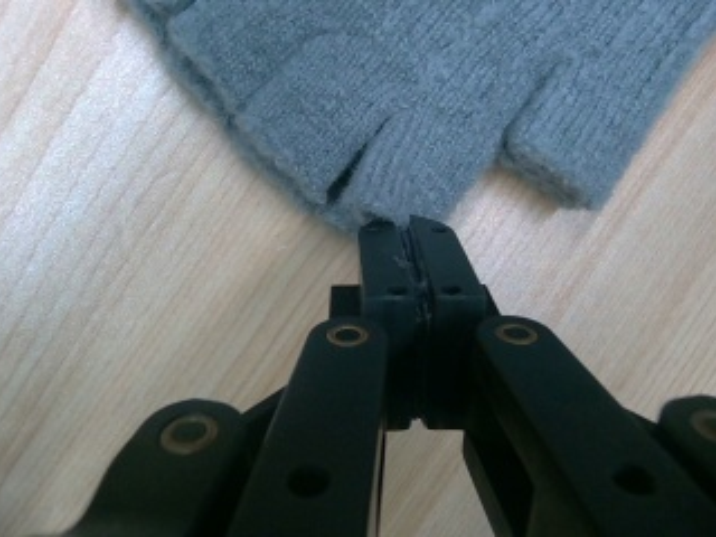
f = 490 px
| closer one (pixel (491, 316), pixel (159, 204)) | Pixel (491, 316). |
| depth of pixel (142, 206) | 11 centimeters. |
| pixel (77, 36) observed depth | 11 centimeters. |
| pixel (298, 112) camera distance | 11 centimeters. |
